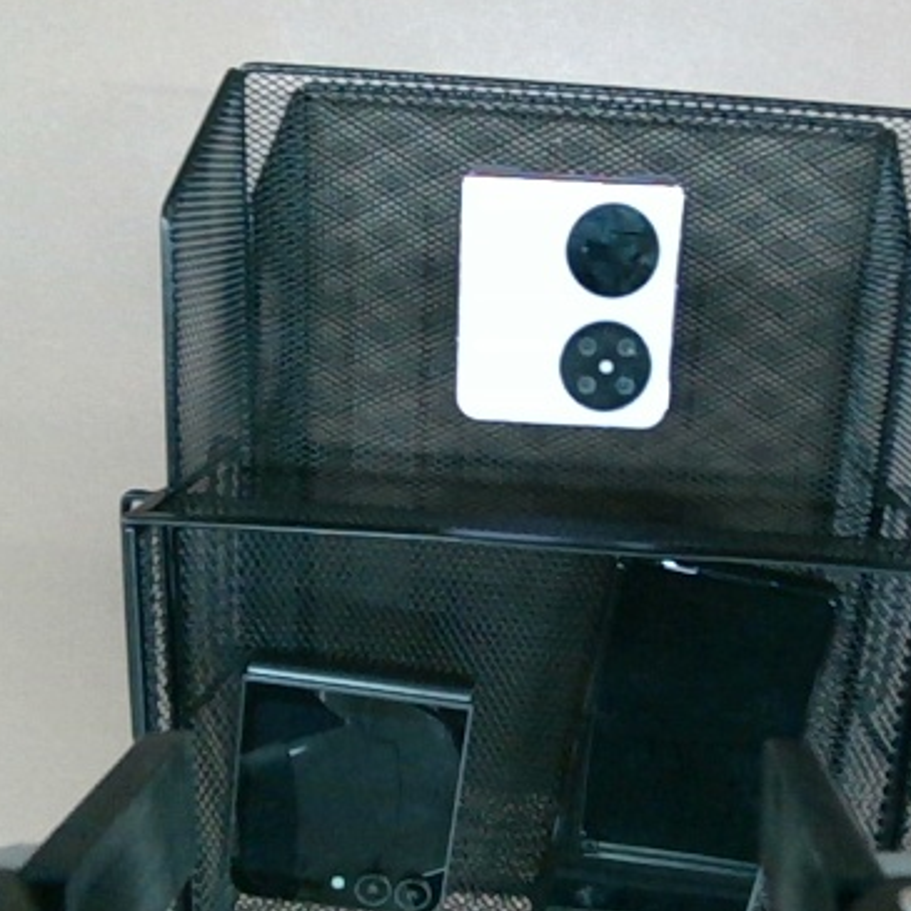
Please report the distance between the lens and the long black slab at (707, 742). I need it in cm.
32.7 cm.
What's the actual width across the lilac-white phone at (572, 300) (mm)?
That'd be about 74 mm.
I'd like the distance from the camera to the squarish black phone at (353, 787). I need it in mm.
I'd say 307 mm.
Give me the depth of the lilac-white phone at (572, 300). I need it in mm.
The lilac-white phone at (572, 300) sits about 331 mm away.
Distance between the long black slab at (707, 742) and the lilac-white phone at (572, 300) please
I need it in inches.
About 6.2 in apart.
